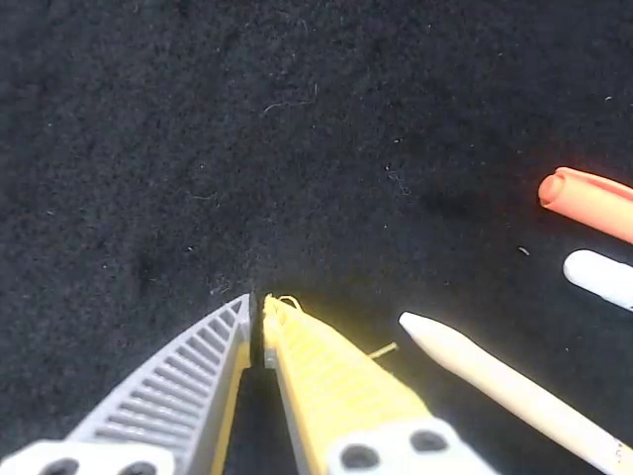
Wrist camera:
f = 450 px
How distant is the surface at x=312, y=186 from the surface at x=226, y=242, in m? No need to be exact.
0.03 meters.
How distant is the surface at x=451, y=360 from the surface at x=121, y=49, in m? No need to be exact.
0.13 meters.
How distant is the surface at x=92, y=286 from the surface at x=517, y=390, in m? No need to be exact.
0.12 meters.
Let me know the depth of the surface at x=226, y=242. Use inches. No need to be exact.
5 inches.
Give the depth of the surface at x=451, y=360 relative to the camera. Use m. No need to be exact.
0.12 meters.
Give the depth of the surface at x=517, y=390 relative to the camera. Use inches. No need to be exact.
5 inches.
